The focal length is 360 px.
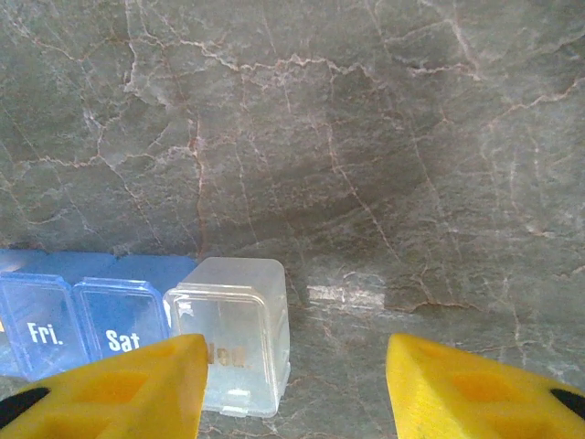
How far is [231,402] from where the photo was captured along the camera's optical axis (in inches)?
3.99

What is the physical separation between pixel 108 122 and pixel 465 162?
9.9 centimetres

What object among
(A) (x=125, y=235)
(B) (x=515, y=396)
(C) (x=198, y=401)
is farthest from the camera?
(A) (x=125, y=235)

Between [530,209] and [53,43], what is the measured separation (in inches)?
5.34

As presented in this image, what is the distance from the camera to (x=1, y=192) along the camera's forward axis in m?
0.122

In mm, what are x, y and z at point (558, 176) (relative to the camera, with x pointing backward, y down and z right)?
(-84, -10, 62)

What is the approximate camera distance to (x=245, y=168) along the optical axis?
0.328ft

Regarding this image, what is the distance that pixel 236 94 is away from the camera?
0.094 m

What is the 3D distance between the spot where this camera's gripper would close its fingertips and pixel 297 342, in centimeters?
2.4

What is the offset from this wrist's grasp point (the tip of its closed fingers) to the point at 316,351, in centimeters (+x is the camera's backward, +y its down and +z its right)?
(-2.2, 0.9, 0.6)

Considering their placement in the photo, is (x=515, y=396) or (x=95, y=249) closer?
(x=515, y=396)

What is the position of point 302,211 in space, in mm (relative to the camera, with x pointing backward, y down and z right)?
(-101, -1, 2)

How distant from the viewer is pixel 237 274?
9.8cm

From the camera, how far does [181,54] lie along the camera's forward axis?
3.68 inches

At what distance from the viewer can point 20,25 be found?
0.329ft

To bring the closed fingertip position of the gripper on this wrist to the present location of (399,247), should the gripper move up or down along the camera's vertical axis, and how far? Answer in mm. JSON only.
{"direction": "up", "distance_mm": 27}

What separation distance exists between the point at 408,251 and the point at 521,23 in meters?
0.058

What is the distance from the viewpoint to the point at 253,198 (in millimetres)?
102

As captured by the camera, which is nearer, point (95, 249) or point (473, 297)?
point (473, 297)

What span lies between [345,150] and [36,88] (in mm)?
94

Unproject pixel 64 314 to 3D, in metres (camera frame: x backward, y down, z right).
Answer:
(-0.103, 0.028, -0.067)

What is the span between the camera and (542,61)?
0.253 feet

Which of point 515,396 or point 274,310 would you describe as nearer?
point 515,396

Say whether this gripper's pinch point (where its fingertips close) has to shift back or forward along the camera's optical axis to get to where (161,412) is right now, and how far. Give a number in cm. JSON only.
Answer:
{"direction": "back", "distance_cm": 3.0}

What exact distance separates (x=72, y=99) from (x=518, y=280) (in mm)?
136

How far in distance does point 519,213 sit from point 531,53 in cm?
3.7

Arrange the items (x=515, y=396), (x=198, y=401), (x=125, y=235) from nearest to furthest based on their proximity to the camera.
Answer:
(x=515, y=396) < (x=198, y=401) < (x=125, y=235)
